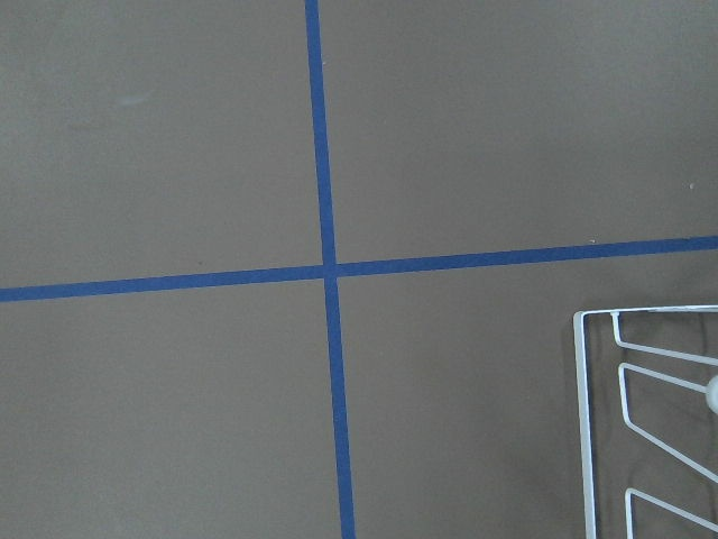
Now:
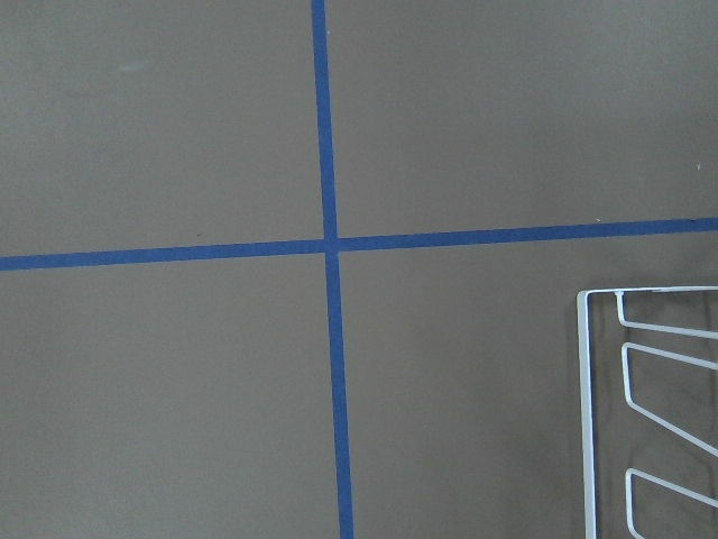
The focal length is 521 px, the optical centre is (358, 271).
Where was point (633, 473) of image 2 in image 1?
[632, 493]
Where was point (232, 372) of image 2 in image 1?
[235, 397]
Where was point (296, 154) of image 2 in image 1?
[294, 182]
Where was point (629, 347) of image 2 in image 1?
[626, 368]
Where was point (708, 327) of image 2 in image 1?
[704, 347]
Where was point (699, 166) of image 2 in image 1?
[692, 186]
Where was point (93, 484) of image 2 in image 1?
[101, 509]
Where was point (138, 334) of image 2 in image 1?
[143, 361]
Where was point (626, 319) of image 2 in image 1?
[622, 340]
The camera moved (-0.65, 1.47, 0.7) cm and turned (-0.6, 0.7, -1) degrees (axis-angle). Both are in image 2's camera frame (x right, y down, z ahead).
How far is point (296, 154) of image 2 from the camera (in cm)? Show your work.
Match in image 1: (294, 182)
Lens distortion: small
With the camera's turn undone = (294, 182) rotated by (0.6, -0.7, 1) degrees = (289, 175)
Parallax in y = 175 - 154 = 21 px
Pixels from centre = 175 - 271 = -96 px
Depth = (focal length * move down - pixels from centre * move ahead) / parallax = (521 * 1.47 - (-96) * 0.7) / 21 = (765.87 - (-67.2)) / 21 = 833.07 / 21 = 39.7 cm
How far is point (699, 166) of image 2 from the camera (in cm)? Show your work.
Match in image 1: (692, 186)
Lens distortion: small
With the camera's turn undone = (692, 186) rotated by (0.6, -0.7, 1) degrees = (685, 187)
Parallax in y = 187 - 166 = 21 px
Pixels from centre = 187 - 271 = -84 px
Depth = (focal length * move down - pixels from centre * move ahead) / parallax = (521 * 1.47 - (-84) * 0.7) / 21 = (765.87 - (-58.8)) / 21 = 824.67 / 21 = 39.3 cm
